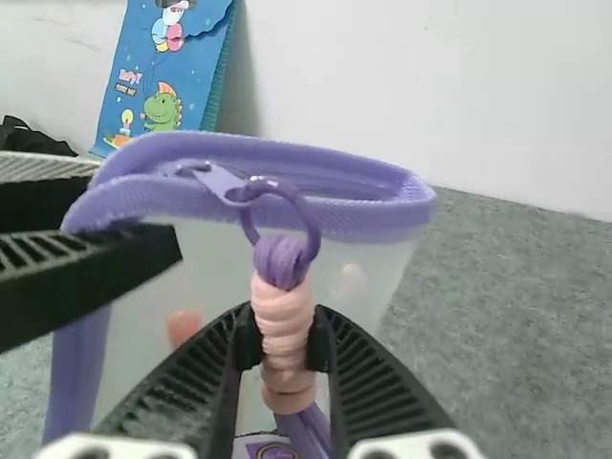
Give the depth of the point at (132, 114) relative to the camera.
62.1 cm
Which lies at the greater depth: the point at (375, 61) or the point at (34, 174)?
The point at (375, 61)
What is the depth value of the point at (517, 296)?
38.2 cm
Estimate depth: the point at (110, 224).
11.7 cm
Measured from the camera, is the point at (293, 297) farther than the point at (36, 102)?
No
